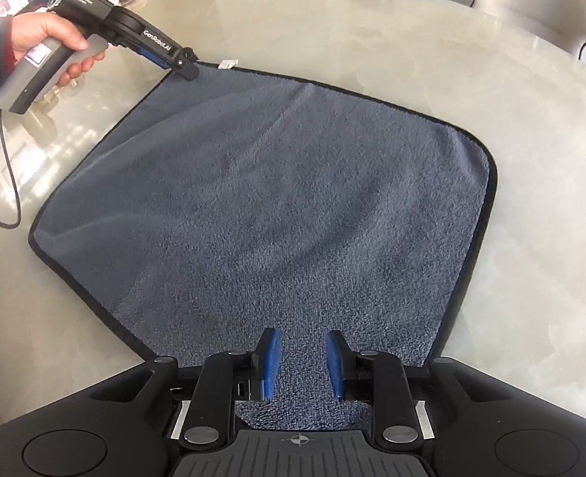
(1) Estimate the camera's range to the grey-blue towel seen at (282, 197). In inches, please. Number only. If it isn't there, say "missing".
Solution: 9.5
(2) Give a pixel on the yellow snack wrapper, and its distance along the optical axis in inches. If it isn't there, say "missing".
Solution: missing
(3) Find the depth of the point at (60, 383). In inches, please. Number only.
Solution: 7.7
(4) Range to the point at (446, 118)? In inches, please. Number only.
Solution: 11.1
